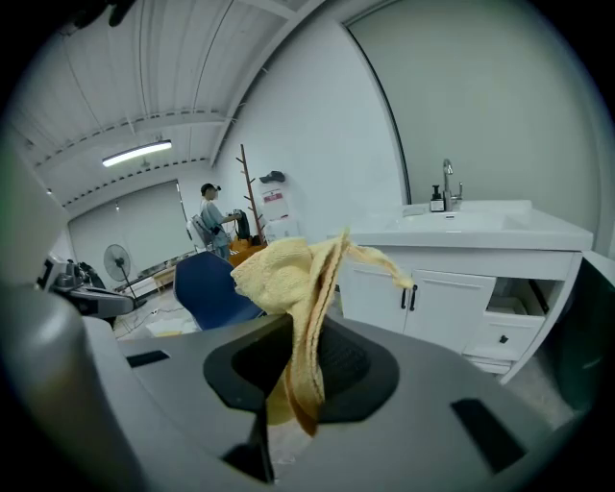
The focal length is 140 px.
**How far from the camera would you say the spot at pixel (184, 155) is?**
2599 mm

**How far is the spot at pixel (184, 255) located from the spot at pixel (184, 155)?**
2573 mm

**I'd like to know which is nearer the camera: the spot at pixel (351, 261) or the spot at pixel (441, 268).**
The spot at pixel (441, 268)

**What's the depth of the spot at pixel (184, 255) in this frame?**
3222 mm

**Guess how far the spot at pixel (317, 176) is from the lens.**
1193 mm

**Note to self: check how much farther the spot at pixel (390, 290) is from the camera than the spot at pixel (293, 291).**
444 mm

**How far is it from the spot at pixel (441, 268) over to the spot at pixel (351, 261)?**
361 mm

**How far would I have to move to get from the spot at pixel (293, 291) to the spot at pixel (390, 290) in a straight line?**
595 mm

